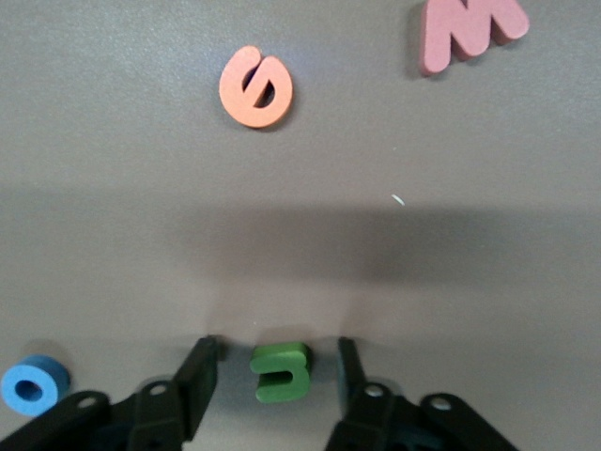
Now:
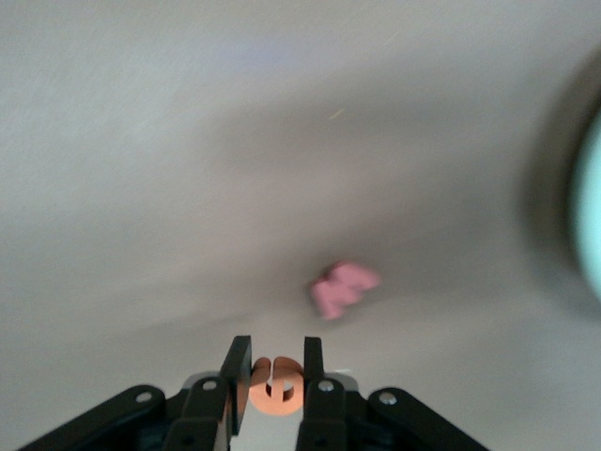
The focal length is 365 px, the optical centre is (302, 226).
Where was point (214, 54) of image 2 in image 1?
out of view
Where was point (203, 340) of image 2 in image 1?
[206, 37]
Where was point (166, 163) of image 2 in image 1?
out of view
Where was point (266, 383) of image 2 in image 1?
moved
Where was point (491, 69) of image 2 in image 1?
out of view
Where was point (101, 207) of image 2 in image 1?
out of view
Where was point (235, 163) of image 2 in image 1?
out of view
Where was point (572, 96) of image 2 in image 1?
out of view
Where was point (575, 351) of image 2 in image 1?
out of view
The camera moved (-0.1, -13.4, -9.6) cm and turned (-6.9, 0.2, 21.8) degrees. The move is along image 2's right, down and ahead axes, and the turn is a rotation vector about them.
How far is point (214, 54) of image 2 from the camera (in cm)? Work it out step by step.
Match in image 1: out of view, so can't triangulate
Depth by eye ~ 17.1 cm
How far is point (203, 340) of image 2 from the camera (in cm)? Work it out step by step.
Match in image 1: (206, 37)
Lens distortion: small
With the camera's turn undone = (206, 37) rotated by (6.9, -0.2, -21.8) degrees = (122, 33)
Disparity in y = 33 - 340 = -307 px
Pixels from centre = 33 - 226 = -193 px
Depth = (focal length * move down - pixels from centre * move ahead) / disparity = (365 * (-13.4) - (-193) * (-9.6)) / (-307) = (-4891 - 1852.8) / (-307) = -6743.8 / (-307) = 22.0 cm
